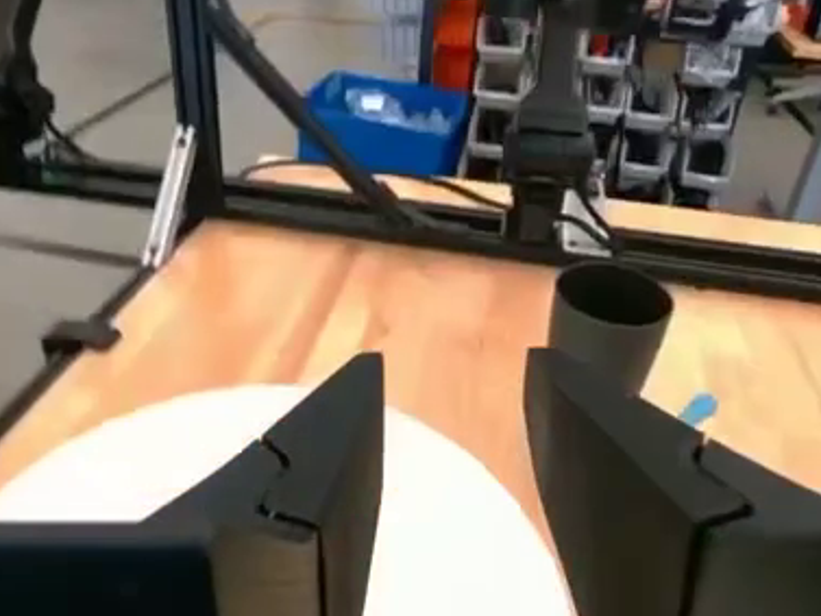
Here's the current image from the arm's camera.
forward distance from the jaw tips along the approach axis to the cup at x=621, y=329: 11.3 in
the cup at x=621, y=329 lateral offset from the gripper axis: 5.3 in right
